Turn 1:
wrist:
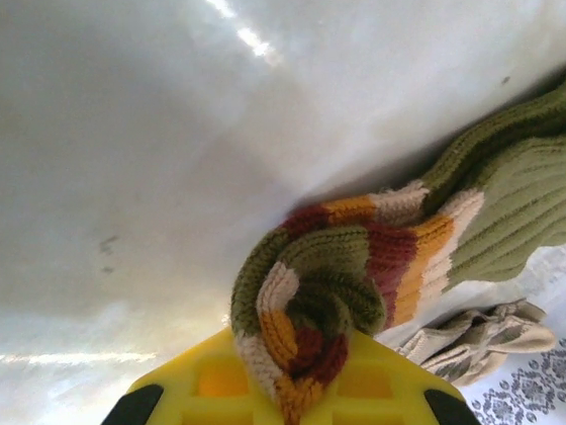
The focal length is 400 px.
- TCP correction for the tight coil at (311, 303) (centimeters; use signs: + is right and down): 0.4, -2.0
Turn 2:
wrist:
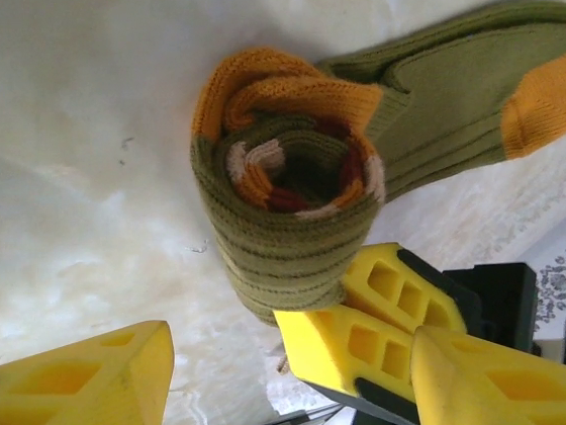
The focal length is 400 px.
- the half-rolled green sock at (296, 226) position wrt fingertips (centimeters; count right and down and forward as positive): 0.1, -2.4, 1.5
